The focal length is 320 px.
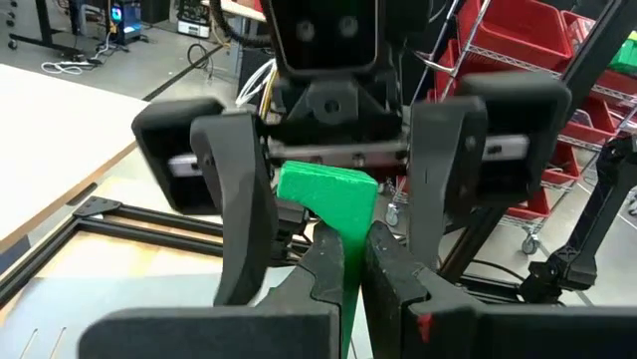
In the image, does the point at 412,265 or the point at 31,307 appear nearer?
the point at 412,265

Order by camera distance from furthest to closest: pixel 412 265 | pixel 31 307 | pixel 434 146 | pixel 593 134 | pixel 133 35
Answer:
1. pixel 133 35
2. pixel 593 134
3. pixel 31 307
4. pixel 434 146
5. pixel 412 265

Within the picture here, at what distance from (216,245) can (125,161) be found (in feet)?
1.19

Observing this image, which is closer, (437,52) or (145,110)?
(145,110)

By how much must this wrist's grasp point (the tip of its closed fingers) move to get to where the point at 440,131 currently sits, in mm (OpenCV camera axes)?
(38, -40, 20)

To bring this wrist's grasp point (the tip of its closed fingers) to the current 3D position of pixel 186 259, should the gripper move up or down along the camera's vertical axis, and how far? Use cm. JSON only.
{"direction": "down", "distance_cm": 12.5}

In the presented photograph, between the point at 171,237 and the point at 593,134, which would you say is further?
the point at 593,134

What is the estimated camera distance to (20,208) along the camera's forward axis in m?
0.56

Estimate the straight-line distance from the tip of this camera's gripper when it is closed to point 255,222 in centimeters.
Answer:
3.5

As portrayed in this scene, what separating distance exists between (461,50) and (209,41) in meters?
4.21

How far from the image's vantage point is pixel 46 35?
3.30 metres

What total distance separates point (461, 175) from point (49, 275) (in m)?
0.63

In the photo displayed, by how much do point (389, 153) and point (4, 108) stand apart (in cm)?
105.2

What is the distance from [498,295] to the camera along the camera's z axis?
0.73 m

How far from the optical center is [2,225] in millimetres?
524

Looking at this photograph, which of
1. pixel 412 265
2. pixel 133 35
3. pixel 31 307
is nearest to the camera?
pixel 412 265

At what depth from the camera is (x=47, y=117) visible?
812 mm

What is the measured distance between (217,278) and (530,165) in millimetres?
546

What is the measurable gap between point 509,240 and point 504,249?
16.5cm

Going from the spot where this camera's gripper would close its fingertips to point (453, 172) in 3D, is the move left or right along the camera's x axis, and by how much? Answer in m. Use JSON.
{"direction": "right", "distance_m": 0.044}

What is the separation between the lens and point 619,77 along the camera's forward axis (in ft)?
5.70

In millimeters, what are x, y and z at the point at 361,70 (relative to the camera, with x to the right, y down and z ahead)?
(19, -53, 153)

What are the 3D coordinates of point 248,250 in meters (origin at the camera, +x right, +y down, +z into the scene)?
(-0.024, 0.023, 0.107)

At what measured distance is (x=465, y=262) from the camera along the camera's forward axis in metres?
0.64

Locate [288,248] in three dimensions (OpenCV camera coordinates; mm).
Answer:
(-66, 131, 639)

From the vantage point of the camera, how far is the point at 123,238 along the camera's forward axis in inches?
23.70

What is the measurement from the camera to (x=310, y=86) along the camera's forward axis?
15.7 cm
